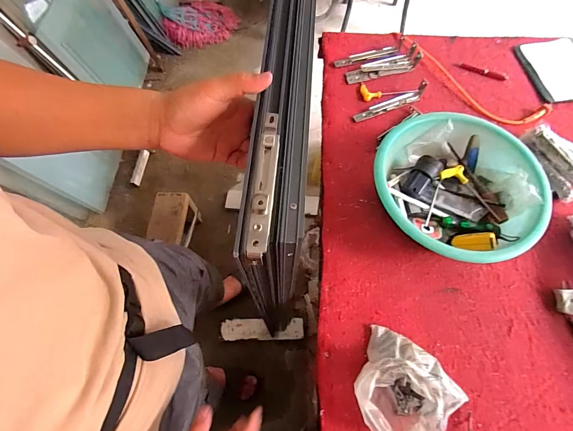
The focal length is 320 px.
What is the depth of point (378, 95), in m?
0.831
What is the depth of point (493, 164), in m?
0.605
